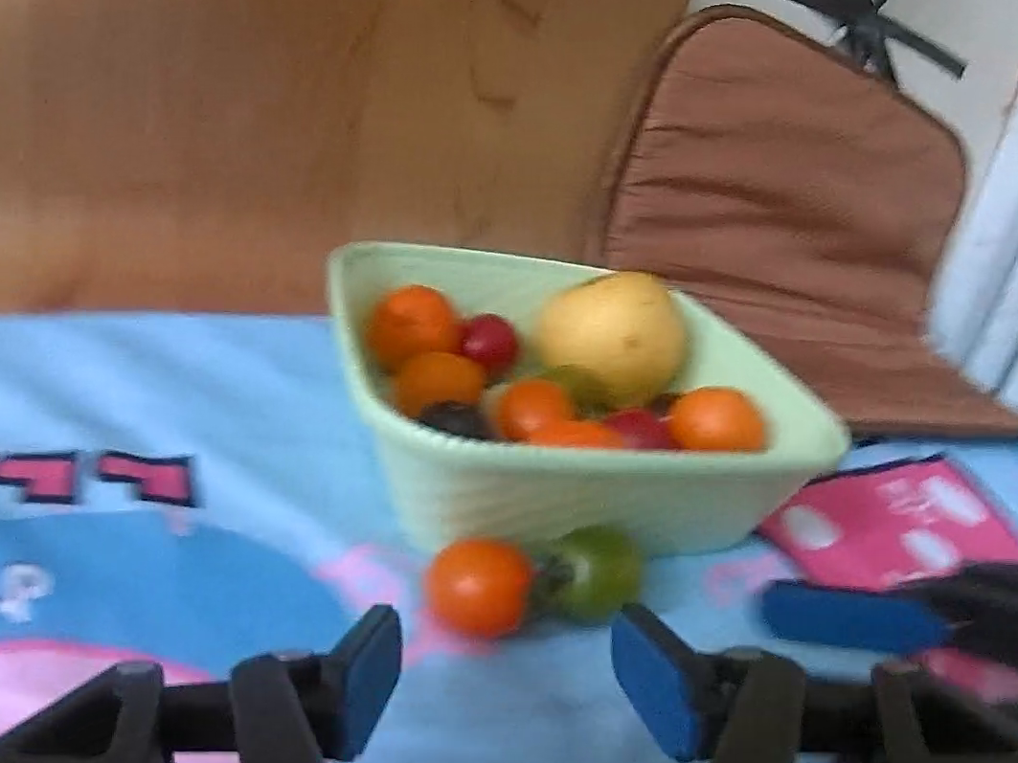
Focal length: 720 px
To drag a selection box from the center of the green tomato at (597,573) to the center of the yellow pear in top-origin pixel coordinates, would the y displacement be negative or positive?
Negative.
If a fog effect that thickens with distance were added to this image, which of the yellow pear or the green tomato at (597,573) would look more washed out?
The yellow pear.
